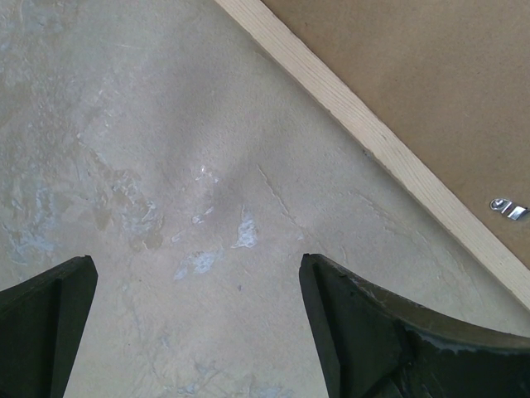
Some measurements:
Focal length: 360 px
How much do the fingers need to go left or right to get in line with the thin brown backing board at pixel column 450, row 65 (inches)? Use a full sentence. The left/right gap between the gripper fingers and the thin brown backing board at pixel column 450, row 65 measures 5.0 inches to the right.
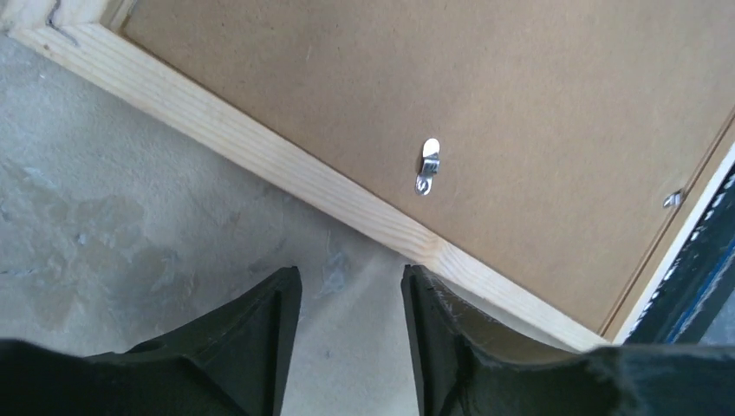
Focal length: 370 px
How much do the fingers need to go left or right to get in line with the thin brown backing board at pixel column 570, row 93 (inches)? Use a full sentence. The left/right gap between the gripper fingers and the thin brown backing board at pixel column 570, row 93 measures 4.2 inches to the right.
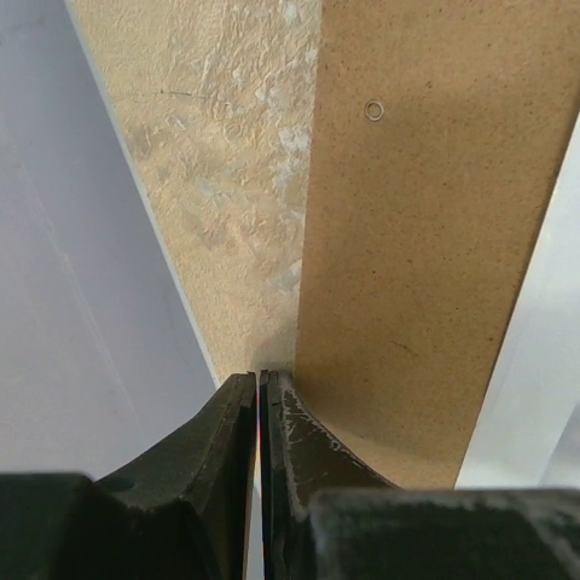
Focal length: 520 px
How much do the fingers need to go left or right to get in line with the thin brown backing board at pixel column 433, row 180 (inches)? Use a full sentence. The left/right gap between the gripper fingers and the thin brown backing board at pixel column 433, row 180 measures 1.4 inches to the right.
